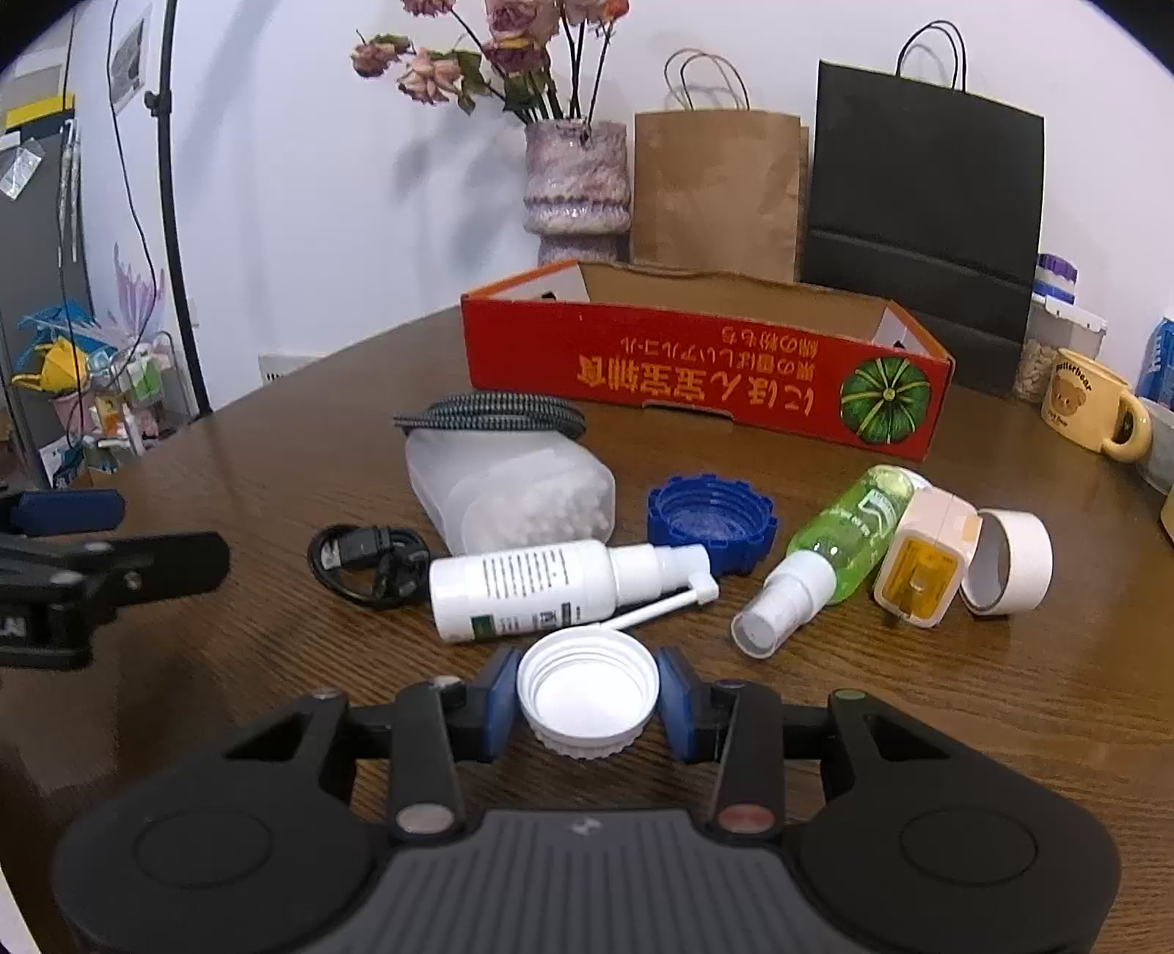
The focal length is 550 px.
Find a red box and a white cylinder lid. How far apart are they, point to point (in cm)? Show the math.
Red box: at (800, 359), depth ~ 30.2 cm
White cylinder lid: at (588, 684), depth ~ 13.0 cm
Offset in the image plane ~ 19.0 cm
Depth offset = 30.2 - 13.0 = 17.2 cm
Distance = sqrt(offset in the image plane**2 + depth offset**2) = sqrt(19.0**2 + 17.2**2) = 25.6 cm
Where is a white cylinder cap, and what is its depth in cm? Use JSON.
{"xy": [800, 584], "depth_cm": 17.7}
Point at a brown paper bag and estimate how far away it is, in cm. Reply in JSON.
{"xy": [719, 177], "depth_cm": 52.2}
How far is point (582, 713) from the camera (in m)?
0.125
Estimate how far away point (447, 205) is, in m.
0.749
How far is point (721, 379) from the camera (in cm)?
32.7
